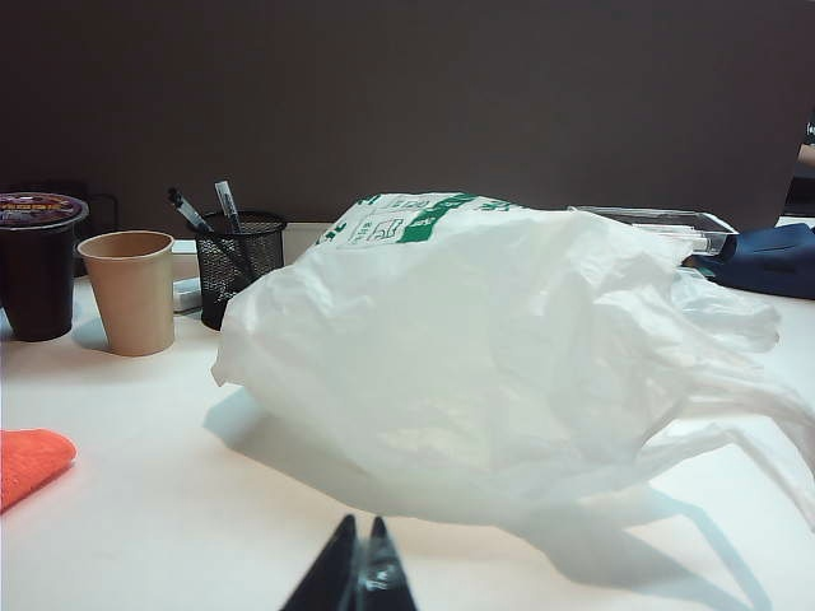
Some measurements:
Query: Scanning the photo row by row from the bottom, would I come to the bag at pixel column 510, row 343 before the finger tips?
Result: No.
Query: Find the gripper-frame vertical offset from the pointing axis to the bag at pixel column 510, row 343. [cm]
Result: Down 9.0 centimetres.
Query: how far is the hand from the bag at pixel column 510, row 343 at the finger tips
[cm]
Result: 22.8 centimetres.
